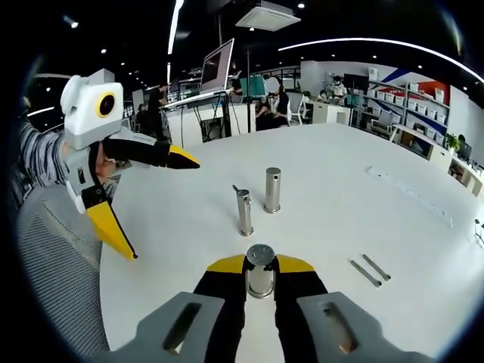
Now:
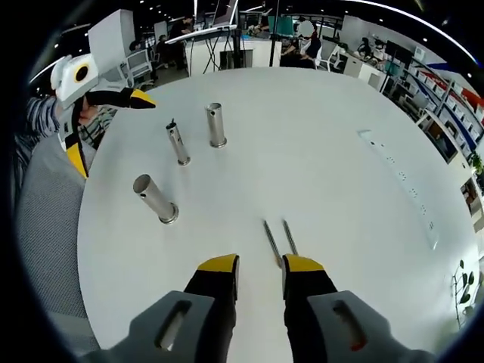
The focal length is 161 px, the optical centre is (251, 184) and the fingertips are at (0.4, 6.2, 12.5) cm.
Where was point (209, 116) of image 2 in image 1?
[269, 180]
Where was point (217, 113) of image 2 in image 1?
[278, 177]
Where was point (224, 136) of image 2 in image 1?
[278, 201]
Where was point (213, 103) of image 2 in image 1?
[270, 168]
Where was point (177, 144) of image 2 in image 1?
[246, 213]
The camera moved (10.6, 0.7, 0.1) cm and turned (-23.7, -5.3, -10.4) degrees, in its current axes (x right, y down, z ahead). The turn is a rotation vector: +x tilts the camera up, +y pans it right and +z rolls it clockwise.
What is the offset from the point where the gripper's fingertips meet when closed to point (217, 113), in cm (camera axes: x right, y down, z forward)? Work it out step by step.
In image 1: (278, 177)
Lens distortion: small
Without the rotation = (278, 177) rotated by (23.7, 5.3, 10.4) degrees = (305, 112)
Disparity in x = 305 - 217 = 88 px
Pixels from centre = 305 - 251 = 54 px
Depth = (focal length · move right - pixels from centre · move ahead) / disparity = (161 · 10.6 - 54 · 0.1) / 88 = (1706.6 - 5.4) / 88 = 1701.2 / 88 = 19.3 cm
Right of the camera ≈ -4.5 cm
Down from the camera ≈ -9.5 cm
Offset = (right, down, depth) - fingertips = (-4.5, -9.5, 19.3) - (0.4, 6.2, 12.5) = (-4.9, -15.7, 6.8) cm
Would closing now pinch that exact spot? no
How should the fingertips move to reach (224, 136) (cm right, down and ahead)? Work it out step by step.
In image 1: (278, 201)
Lens distortion: small
Without the rotation = (278, 201) rotated by (23.7, 5.3, 10.4) degrees = (298, 139)
Disparity in x = 298 - 224 = 74 px
Pixels from centre = 298 - 251 = 47 px
Depth = (focal length · move right - pixels from centre · move ahead) / disparity = (161 · 10.6 - 47 · 0.1) / 74 = (1706.6 - 4.7) / 74 = 1701.9 / 74 = 23.0 cm
Right of the camera ≈ -4.1 cm
Down from the camera ≈ -7.3 cm
Offset = (right, down, depth) - fingertips = (-4.1, -7.3, 23.0) - (0.4, 6.2, 12.5) = (-4.5, -13.5, 10.5) cm
Would closing now pinch that exact spot? no
